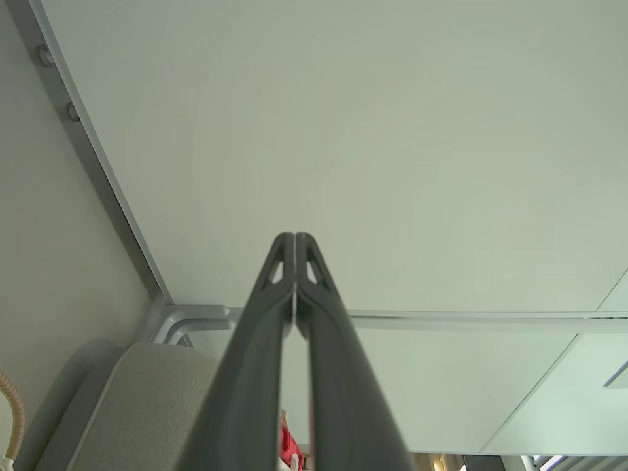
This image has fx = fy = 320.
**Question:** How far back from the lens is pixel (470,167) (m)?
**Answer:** About 0.607 meters

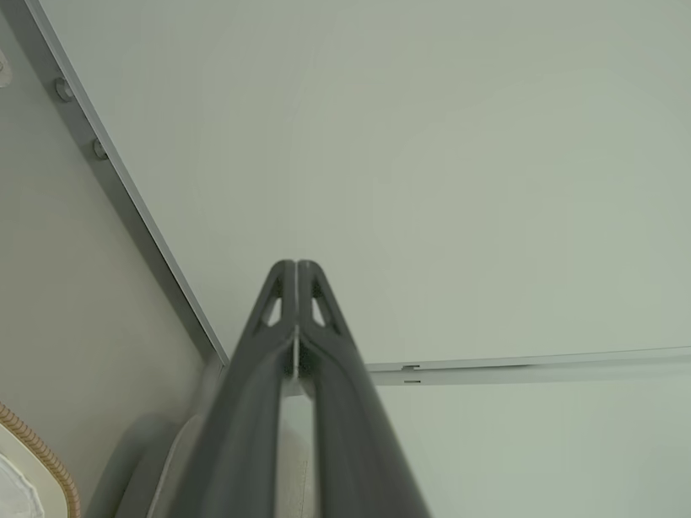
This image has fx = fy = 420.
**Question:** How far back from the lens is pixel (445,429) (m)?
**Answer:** About 1.055 meters

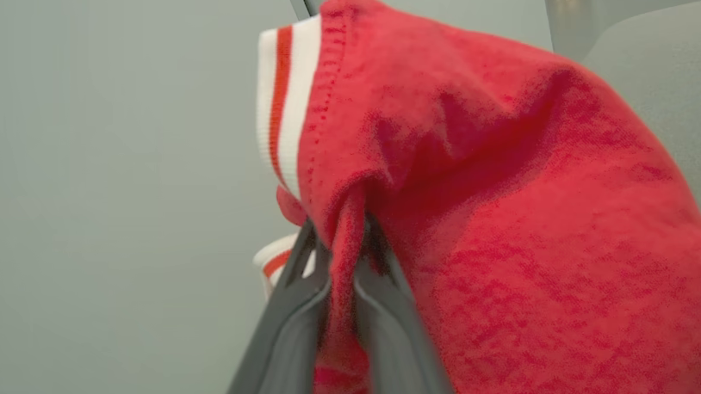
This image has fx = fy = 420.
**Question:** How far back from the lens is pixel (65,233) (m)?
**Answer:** About 0.436 meters

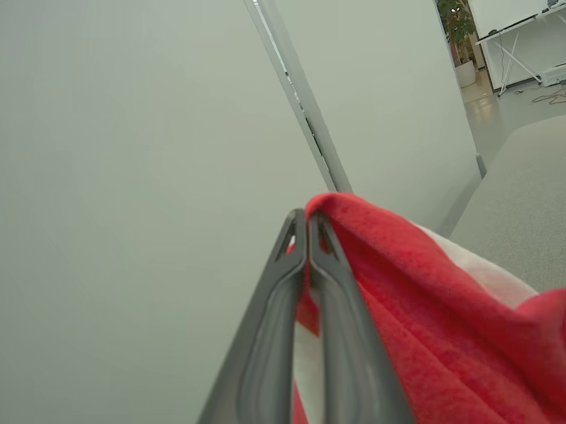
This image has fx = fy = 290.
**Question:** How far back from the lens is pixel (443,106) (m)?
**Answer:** About 1.176 meters

